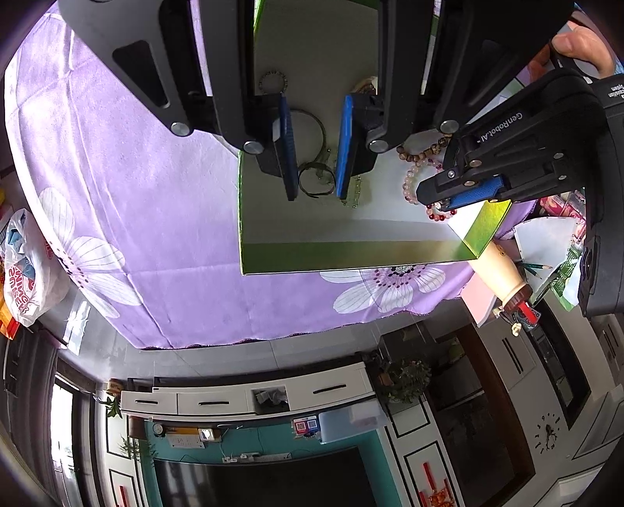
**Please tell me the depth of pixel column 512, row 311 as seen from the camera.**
Roughly 0.287 m.

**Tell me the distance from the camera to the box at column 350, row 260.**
Roughly 0.208 m from the viewpoint.

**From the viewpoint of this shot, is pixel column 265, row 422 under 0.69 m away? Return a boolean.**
false

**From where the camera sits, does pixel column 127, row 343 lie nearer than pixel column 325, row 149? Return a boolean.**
false

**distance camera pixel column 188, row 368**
About 1.395 m.

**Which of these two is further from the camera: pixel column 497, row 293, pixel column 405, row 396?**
My answer is pixel column 405, row 396.

